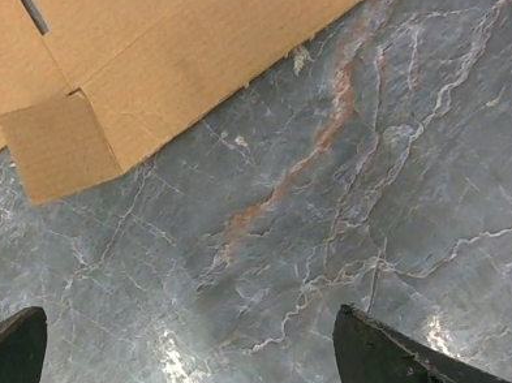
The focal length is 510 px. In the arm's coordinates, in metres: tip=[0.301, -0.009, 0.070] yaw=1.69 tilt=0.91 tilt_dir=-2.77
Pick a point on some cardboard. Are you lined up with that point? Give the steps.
Cardboard: pixel (159, 29)
Going straight down, the gripper lands at: (234, 302)
Gap right in the image ≈ -0.028 m
Gap up in the image ≈ 0.111 m
Image right, in the arm's axes = (cos(yaw), sin(yaw)) = (cos(1.69), sin(1.69)) = (-0.119, 0.993)
Image up, in the arm's axes = (-sin(yaw), cos(yaw)) = (-0.993, -0.119)
Move = gap right × image right + gap up × image up = -0.028 × (-0.119, 0.993) + 0.111 × (-0.993, -0.119) = (-0.107, -0.041) m
Goal = tip + move = (0.301, -0.009) + (-0.107, -0.041) = (0.194, -0.050) m
Distance to move = √((-0.107)² + (-0.041)²) = 0.115 m
Lined up (within 0.02 m)? 0.115 ≥ 0.02, so no
